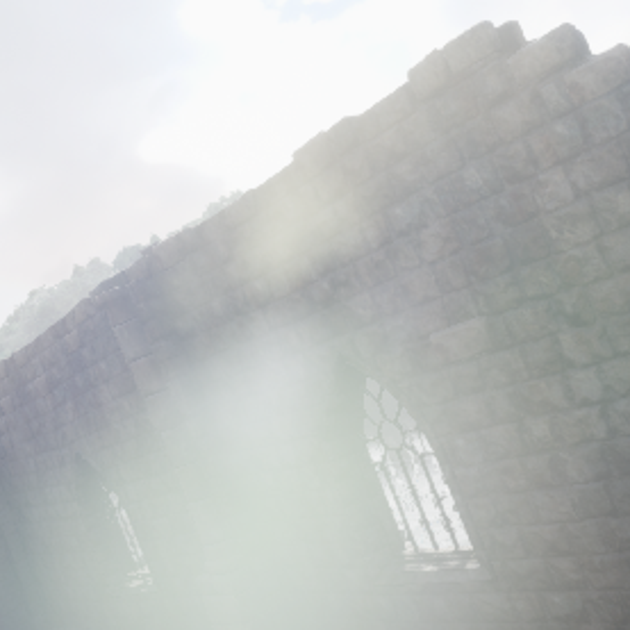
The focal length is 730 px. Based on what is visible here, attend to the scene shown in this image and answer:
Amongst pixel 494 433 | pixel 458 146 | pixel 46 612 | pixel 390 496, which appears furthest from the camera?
pixel 390 496

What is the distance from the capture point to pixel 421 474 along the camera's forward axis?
121 feet

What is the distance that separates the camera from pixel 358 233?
9421 mm

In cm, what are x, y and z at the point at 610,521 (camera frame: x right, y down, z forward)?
(322, 227, 822)

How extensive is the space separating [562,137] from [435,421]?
3792mm

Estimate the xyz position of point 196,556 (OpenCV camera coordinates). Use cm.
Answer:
(-230, 461, 1394)

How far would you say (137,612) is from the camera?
1604 cm

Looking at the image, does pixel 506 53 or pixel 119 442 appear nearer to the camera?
pixel 506 53

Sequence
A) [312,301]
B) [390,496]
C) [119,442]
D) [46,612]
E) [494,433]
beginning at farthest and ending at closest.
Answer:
[390,496] → [46,612] → [119,442] → [312,301] → [494,433]

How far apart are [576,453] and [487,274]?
2.21 metres

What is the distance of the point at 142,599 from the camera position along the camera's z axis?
15740 millimetres

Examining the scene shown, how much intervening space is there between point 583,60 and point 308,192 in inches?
151

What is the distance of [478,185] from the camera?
8.21m

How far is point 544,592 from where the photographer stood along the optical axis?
29.5 ft

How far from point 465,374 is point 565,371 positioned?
4.01 feet

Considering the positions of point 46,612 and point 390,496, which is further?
point 390,496

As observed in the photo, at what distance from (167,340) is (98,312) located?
228 cm

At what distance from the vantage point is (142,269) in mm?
12444

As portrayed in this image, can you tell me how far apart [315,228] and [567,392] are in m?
3.83

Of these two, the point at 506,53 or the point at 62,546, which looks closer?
the point at 506,53

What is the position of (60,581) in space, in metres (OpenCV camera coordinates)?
(-6.44, 6.69, 18.14)

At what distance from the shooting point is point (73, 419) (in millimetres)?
15556

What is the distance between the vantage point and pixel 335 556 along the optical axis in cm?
1131
